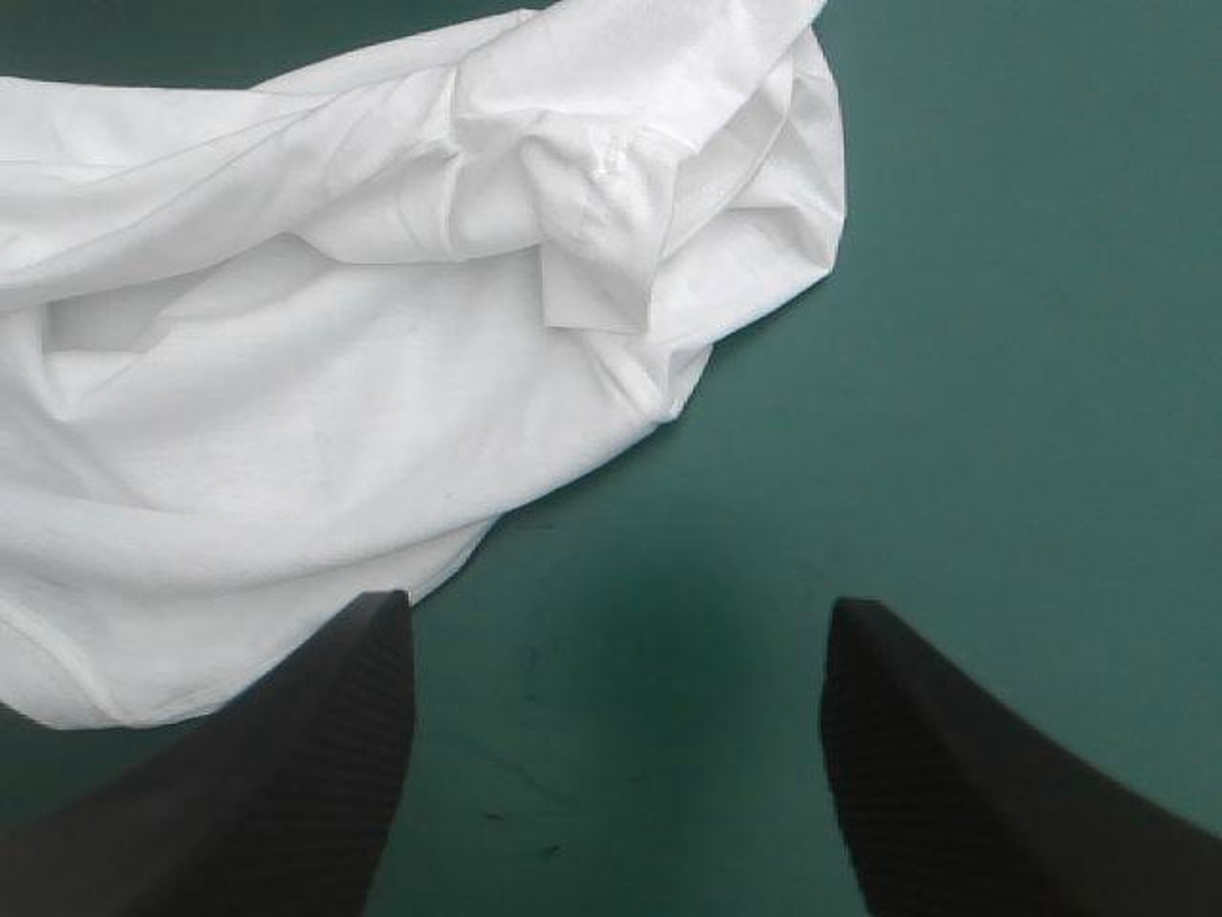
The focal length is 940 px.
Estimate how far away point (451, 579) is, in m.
0.29
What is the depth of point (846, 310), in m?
0.30
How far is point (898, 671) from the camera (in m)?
0.10
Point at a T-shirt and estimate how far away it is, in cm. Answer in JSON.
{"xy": [325, 383], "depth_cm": 29.7}
